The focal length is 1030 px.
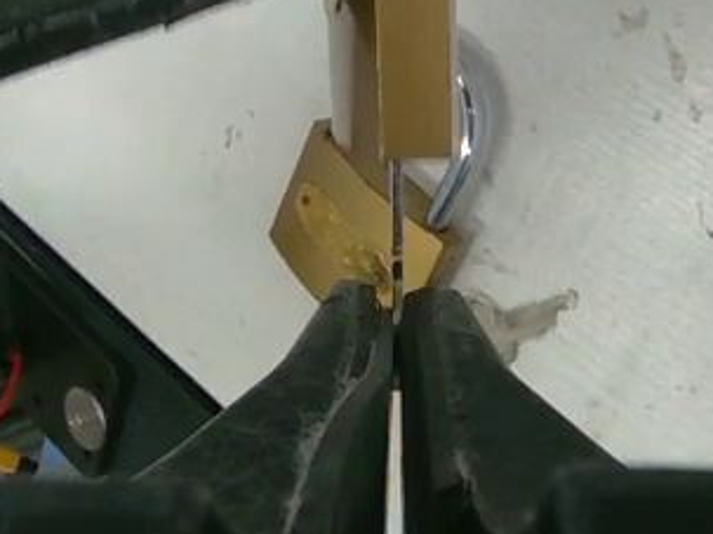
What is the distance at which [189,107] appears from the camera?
398 millimetres

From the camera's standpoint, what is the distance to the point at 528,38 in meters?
0.29

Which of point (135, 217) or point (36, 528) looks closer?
point (36, 528)

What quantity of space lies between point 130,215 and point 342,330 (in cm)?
33.4

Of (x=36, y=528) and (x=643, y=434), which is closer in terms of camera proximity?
(x=36, y=528)

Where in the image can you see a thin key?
(396, 227)

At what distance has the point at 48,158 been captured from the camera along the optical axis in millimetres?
471

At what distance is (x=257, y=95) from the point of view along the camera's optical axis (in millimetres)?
370

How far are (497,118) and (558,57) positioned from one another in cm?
2.9

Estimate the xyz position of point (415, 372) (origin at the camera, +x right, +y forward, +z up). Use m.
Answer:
(0.006, 0.111, -0.011)

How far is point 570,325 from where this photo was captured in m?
0.30

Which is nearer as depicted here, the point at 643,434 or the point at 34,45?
the point at 34,45

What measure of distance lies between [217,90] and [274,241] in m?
0.07

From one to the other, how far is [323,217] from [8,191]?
0.734ft

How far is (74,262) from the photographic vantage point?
476 millimetres

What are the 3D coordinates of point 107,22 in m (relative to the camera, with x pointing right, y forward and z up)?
(-0.025, 0.101, 0.024)

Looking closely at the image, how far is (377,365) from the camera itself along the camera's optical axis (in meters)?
0.11

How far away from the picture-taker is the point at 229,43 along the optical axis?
0.37m

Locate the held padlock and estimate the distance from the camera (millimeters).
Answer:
(401, 59), 116 millimeters
